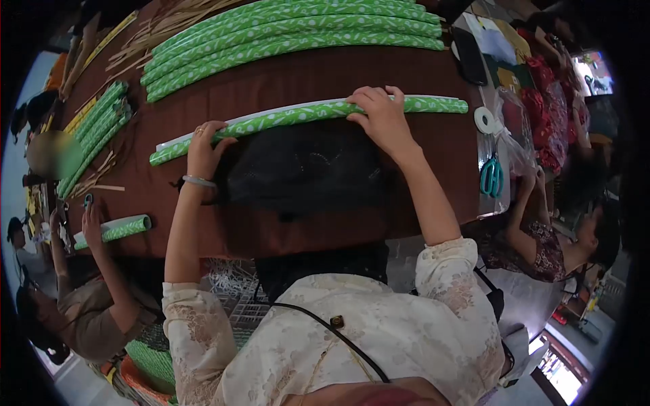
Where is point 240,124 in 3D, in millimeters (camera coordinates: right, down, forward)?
(-141, -148, 335)

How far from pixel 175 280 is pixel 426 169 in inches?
17.65

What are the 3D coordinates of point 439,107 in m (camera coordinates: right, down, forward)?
(0.239, -0.196, 0.325)

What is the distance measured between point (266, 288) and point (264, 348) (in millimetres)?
316

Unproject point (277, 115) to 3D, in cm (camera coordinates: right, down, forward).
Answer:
(-7.2, -15.9, 33.3)

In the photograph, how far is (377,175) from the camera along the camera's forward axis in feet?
1.161

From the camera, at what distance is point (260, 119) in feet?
1.096

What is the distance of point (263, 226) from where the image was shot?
0.375 meters

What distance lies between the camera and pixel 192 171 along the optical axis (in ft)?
1.020

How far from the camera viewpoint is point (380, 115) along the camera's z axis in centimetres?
28.1

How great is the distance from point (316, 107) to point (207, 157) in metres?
0.212

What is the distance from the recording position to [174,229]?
294mm

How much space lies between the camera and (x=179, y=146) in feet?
1.118

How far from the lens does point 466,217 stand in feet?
1.300

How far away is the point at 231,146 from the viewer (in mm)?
349

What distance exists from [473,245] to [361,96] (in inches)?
12.69
